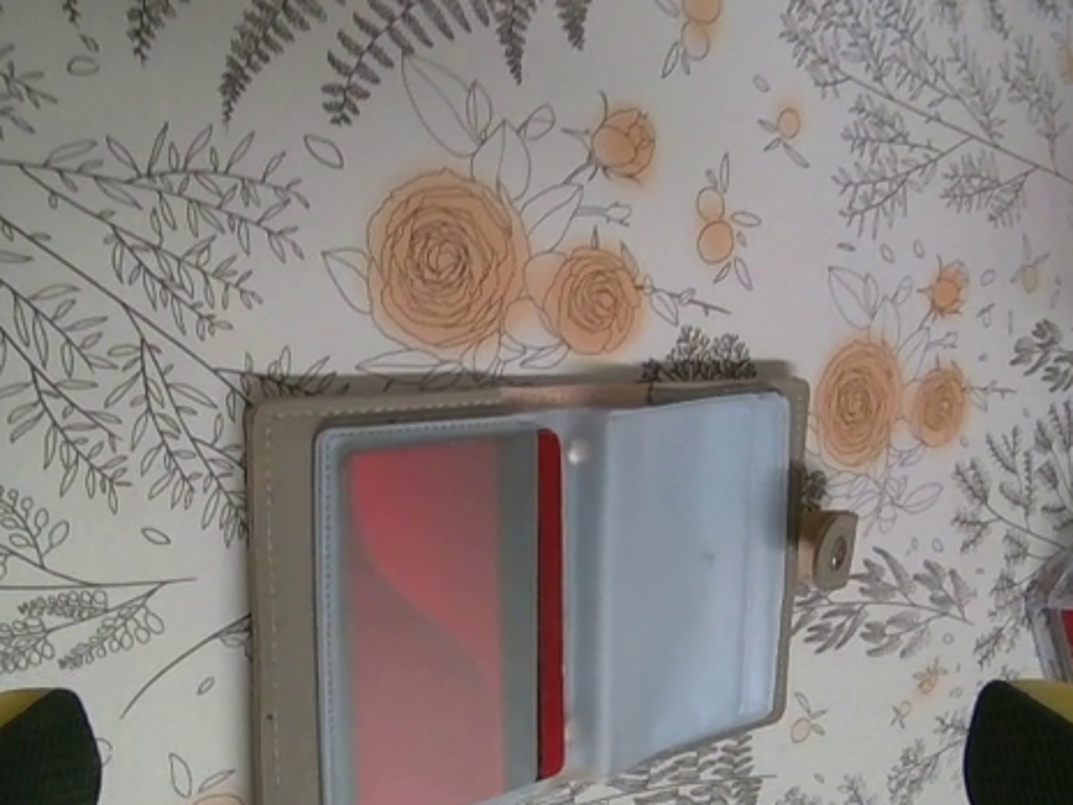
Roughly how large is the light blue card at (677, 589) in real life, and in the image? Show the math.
True size ≈ 9.3 cm
Endpoints: (675, 747), (681, 401)
Apparent size = √((681 − 675)² + (747 − 401)²) = 346 px
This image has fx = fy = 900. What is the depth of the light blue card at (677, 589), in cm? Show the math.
Distance = focal length × true size ÷ apparent size = 900 × 9.3 ÷ 346 = 24.2 cm
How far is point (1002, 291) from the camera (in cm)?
31.1
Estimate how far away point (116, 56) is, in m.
0.163
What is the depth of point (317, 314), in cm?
18.8
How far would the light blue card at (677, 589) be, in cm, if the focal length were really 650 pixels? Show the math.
Distance = focal length × true size ÷ apparent size = 650 × 9.3 ÷ 346 = 17.5 cm
